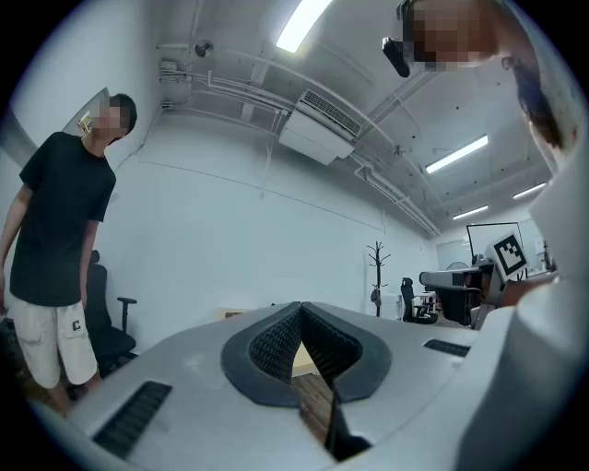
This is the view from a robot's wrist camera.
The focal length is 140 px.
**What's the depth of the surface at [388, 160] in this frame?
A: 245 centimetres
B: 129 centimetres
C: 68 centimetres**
A

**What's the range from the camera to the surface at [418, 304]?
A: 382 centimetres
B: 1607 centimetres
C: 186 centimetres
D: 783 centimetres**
C

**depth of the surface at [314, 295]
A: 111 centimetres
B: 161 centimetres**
B

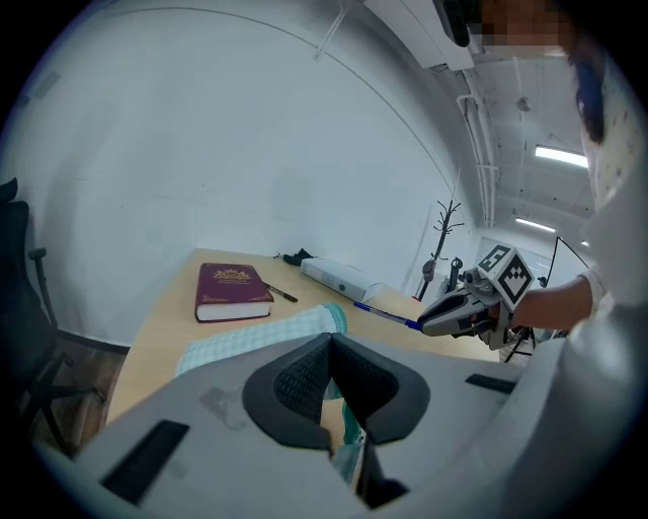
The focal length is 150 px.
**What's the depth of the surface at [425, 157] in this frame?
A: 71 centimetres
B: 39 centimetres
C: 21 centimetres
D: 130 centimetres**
D

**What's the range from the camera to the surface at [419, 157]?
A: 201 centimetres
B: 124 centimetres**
B

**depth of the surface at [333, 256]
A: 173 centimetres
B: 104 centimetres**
B

